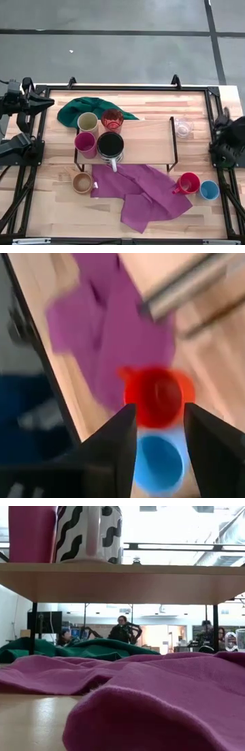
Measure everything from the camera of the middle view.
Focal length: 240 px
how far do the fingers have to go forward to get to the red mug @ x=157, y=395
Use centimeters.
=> 26.9 cm
